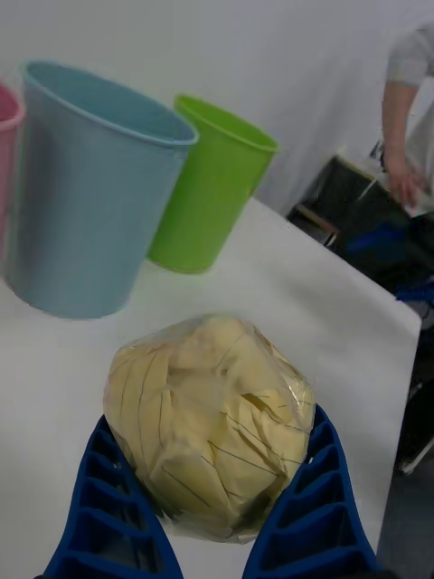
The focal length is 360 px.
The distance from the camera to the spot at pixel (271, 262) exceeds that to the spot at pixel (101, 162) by 45 cm.
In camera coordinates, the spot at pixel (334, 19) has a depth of 86 cm.
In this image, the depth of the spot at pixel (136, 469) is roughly 10 cm.
